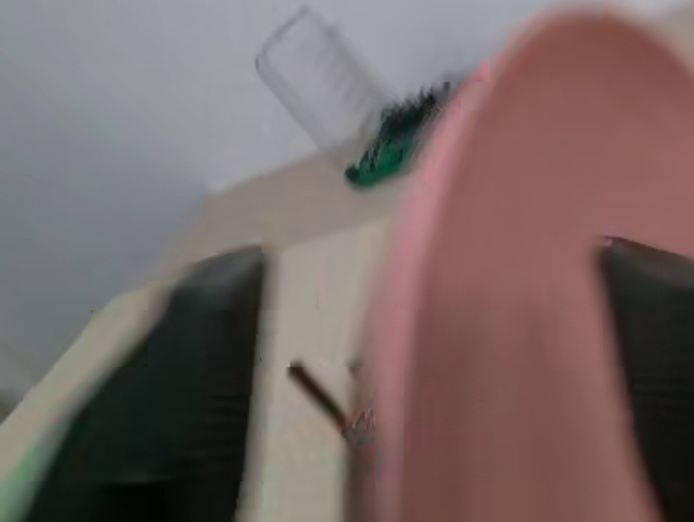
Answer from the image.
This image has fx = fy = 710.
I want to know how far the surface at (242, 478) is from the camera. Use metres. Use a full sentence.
Looking through the camera, the surface at (242, 478) is about 0.078 m away.
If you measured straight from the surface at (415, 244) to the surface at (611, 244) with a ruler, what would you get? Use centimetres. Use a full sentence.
distance from the surface at (415, 244) to the surface at (611, 244) is roughly 2.6 cm
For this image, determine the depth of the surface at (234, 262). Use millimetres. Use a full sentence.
The surface at (234, 262) appears at a camera distance of 89 mm.
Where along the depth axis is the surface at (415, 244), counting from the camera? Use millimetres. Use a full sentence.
The distance between the lens and the surface at (415, 244) is 87 mm.
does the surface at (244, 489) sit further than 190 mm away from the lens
No
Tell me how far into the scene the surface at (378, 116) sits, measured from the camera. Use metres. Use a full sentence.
Relative to the camera, the surface at (378, 116) sits at a depth of 0.796 m.
